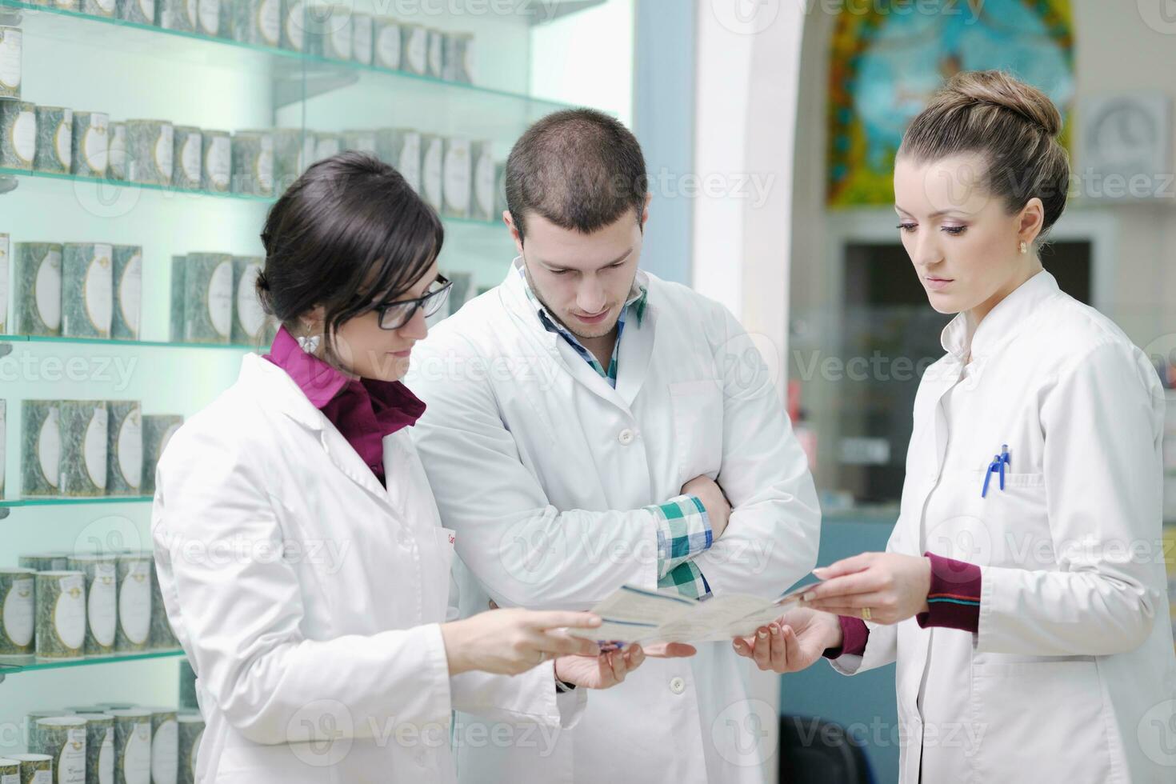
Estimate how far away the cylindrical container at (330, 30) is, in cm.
304.1
